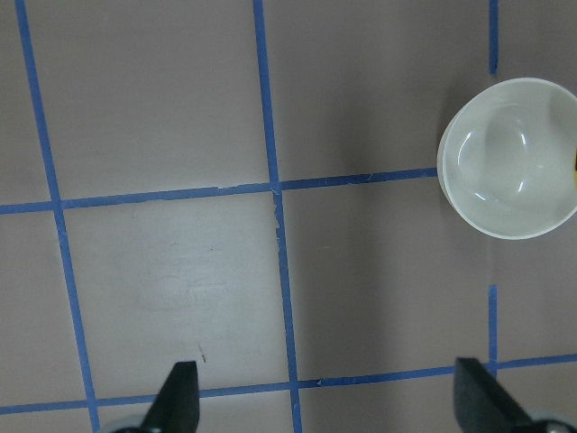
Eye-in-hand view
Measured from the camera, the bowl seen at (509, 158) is four hundred sixty-one millimetres away.
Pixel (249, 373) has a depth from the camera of four hundred ninety-six millimetres.
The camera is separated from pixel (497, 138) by four hundred fifty-eight millimetres.
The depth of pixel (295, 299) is four hundred eighty-three millimetres.
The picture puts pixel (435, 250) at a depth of four hundred seventy-eight millimetres.
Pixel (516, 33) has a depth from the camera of four hundred forty-one millimetres.
